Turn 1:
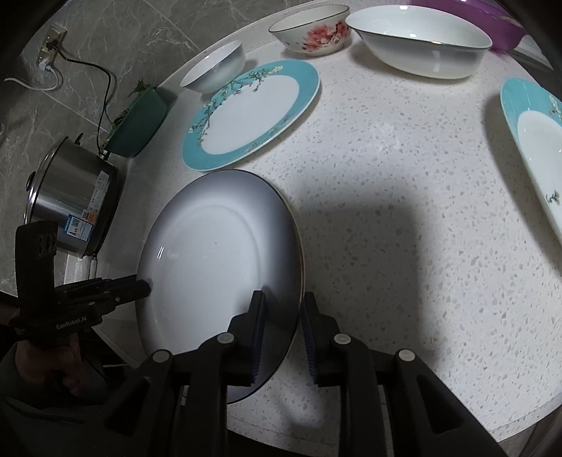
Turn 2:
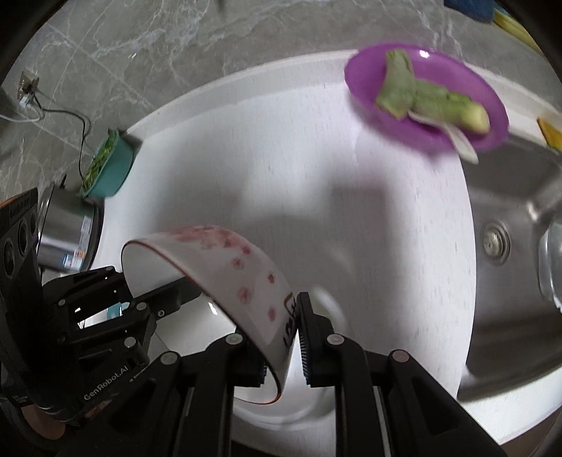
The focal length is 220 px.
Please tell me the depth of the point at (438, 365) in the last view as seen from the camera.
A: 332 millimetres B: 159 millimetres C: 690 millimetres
B
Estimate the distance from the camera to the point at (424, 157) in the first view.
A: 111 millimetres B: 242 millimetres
A
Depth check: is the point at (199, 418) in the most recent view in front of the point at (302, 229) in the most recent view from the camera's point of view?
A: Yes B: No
A
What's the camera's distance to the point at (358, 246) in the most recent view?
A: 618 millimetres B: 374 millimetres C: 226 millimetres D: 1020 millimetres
C
